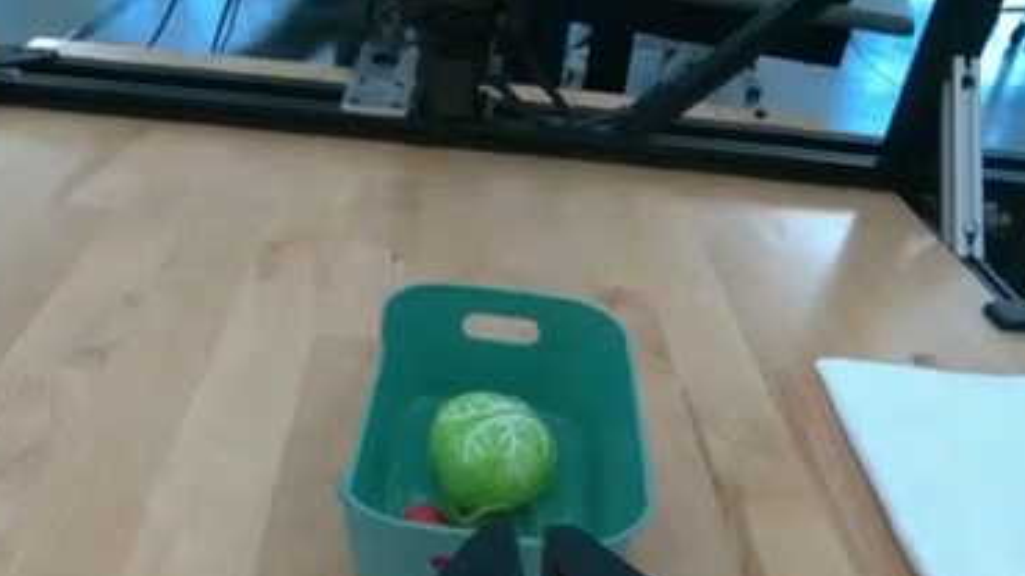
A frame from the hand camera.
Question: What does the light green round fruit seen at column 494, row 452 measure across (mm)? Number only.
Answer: 44

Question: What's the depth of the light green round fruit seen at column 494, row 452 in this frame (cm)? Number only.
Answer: 32.7

